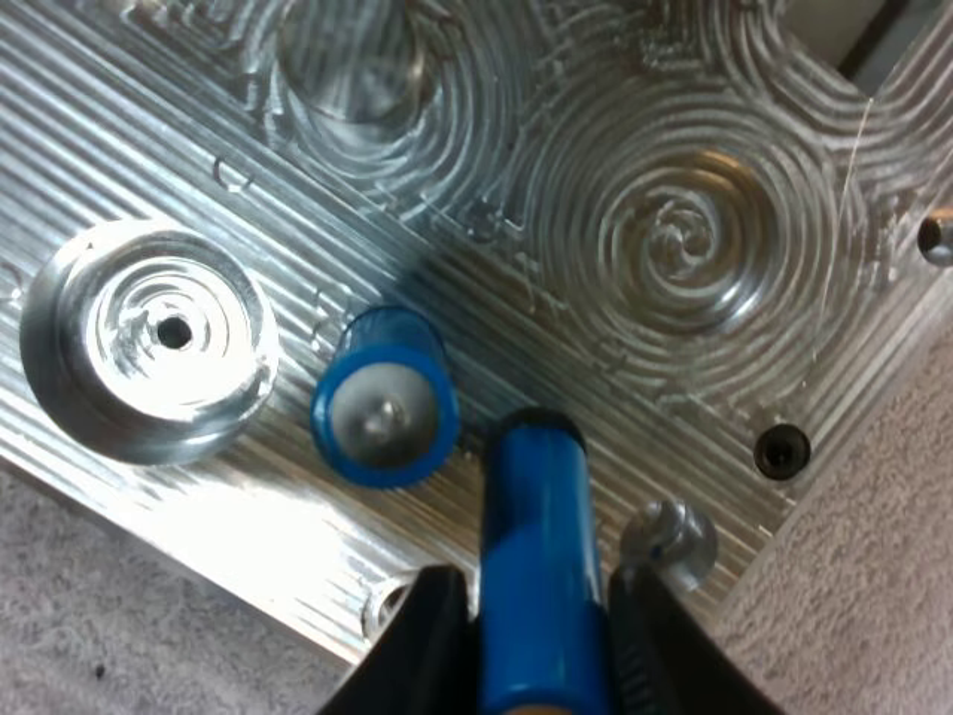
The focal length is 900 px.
> How wide should I open the fingers to get around the empty round pocket located at [148, 335]? (Unit: cm) Reply in plain English.
The span of the empty round pocket located at [148, 335] from edge to edge is 4.0 cm.
> Distance from the metal fixture located at [670, 239] to the empty round pocket located at [148, 335]? (Unit: cm) Reply in plain English.
Measured in 3D, the distance from the empty round pocket located at [148, 335] to the metal fixture located at [670, 239] is 8.9 cm.
